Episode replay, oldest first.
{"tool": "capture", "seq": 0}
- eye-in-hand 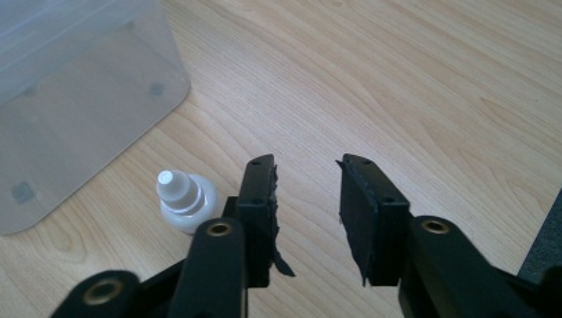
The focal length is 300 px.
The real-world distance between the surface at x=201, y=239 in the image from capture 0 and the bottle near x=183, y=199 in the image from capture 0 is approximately eight centimetres.
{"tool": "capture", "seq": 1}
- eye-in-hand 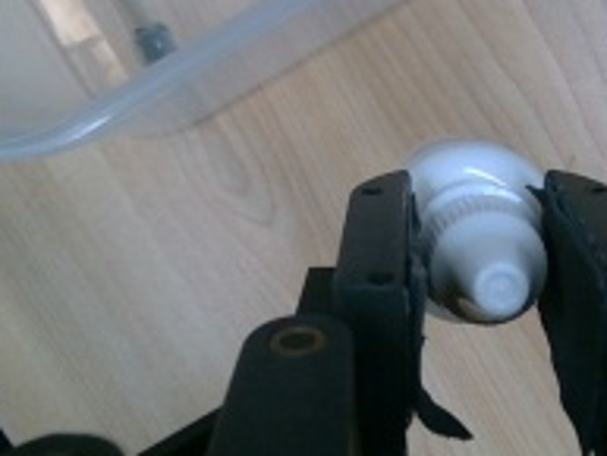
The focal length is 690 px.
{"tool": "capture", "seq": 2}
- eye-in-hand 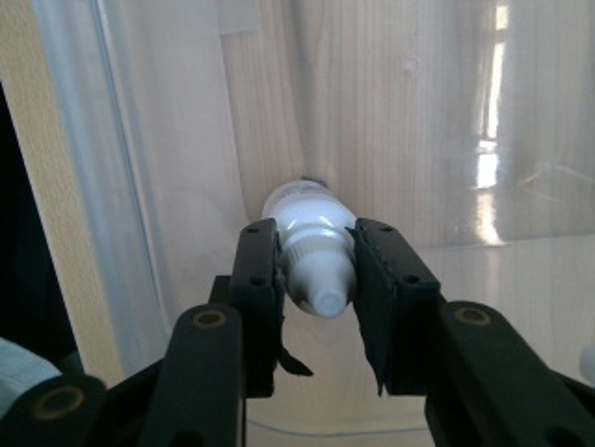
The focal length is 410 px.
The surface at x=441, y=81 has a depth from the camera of fifteen centimetres.
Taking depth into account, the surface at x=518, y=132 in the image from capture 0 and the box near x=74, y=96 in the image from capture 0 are thirty-one centimetres apart.
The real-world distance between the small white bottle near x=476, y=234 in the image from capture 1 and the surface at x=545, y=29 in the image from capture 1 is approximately sixteen centimetres.
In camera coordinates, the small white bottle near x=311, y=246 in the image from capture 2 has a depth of nine centimetres.
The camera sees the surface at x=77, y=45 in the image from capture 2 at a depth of fifteen centimetres.
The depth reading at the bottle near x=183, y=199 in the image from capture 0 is fourteen centimetres.
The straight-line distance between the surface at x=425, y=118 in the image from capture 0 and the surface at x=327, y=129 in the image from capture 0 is eight centimetres.
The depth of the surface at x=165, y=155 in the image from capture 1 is twenty-four centimetres.
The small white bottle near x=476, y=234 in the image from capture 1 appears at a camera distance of nine centimetres.
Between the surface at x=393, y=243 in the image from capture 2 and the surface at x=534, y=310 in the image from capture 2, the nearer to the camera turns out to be the surface at x=393, y=243 in the image from capture 2.
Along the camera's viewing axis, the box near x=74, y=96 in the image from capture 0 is sixteen centimetres out.
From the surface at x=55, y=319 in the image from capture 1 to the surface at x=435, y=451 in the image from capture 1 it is fourteen centimetres.
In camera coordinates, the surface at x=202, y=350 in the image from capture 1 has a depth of twenty-five centimetres.
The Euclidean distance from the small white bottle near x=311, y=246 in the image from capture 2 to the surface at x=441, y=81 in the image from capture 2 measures ten centimetres.
